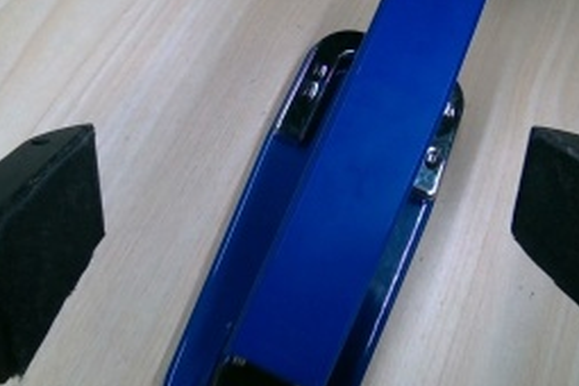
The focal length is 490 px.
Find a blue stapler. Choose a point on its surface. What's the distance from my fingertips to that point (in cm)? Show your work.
Where the fingertips would meet: pixel (318, 158), depth: about 11.2 cm
Blue stapler: pixel (280, 339), depth: about 11.1 cm
Forward = object depth - fingertip depth = 11.1 - 11.2 = -0.1 cm
Right of the fingertips: about -0.9 cm
Down from the fingertips: about 4.1 cm
Distance = sqrt(forward^2 + right^2 + down^2) = sqrt((-0.1)^2 + (-0.9)^2 + 4.1^2) = 4.2 cm
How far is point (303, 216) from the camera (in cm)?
11.4
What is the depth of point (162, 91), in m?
0.17
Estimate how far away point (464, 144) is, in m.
0.17
